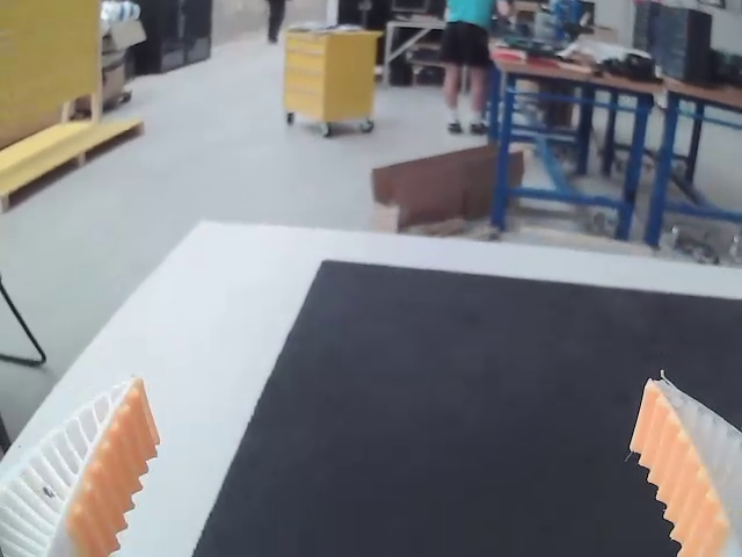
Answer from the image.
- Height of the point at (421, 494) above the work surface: 0.0 in
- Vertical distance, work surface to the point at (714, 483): 13.8 in
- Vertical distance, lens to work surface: 16.5 in
